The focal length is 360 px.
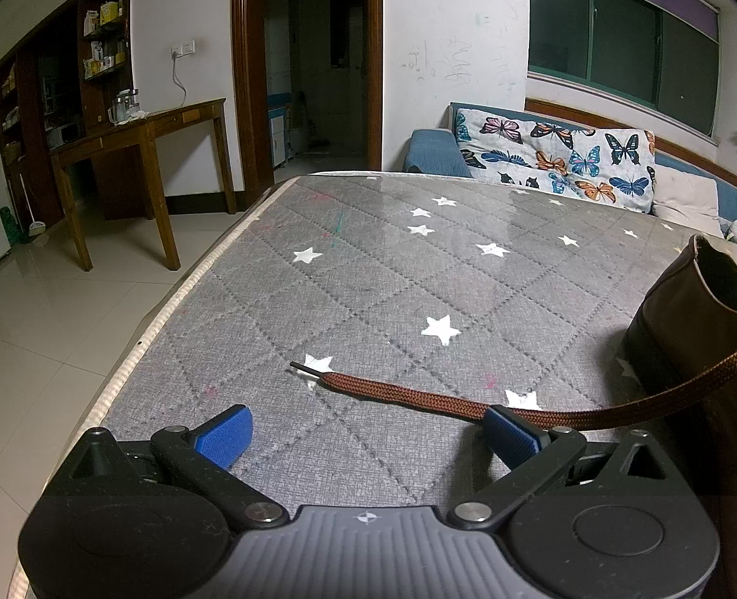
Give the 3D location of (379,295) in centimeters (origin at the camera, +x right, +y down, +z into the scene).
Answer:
(0.7, -0.2, 23.6)

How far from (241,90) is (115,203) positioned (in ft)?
4.799

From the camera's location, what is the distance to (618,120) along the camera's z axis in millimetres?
1918

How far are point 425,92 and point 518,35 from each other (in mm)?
641

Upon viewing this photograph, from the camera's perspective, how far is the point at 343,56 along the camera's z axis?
3.299 metres

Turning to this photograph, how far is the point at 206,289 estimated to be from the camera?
24.2cm

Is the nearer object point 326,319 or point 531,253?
point 326,319

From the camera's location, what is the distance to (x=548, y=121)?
150.4cm

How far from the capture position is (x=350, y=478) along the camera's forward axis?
0.426 feet

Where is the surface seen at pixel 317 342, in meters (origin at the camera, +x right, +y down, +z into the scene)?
(-0.028, 0.024, 0.197)

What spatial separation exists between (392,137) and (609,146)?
119.6 centimetres

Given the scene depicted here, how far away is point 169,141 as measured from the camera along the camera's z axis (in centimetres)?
195.7

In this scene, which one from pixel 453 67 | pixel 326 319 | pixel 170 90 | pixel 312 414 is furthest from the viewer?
pixel 170 90

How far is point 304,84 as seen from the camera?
11.606ft

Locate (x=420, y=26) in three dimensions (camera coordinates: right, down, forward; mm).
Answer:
(270, -1443, 1474)

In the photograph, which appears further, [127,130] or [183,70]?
[183,70]

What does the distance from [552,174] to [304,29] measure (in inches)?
131.66

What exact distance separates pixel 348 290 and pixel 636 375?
0.197 m

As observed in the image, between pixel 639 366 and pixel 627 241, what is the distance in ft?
0.809

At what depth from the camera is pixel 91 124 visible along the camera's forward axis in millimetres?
1941

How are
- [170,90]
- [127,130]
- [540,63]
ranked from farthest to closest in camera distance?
[540,63]
[170,90]
[127,130]

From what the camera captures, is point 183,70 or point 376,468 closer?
point 376,468

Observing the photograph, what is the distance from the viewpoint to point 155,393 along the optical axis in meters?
0.161
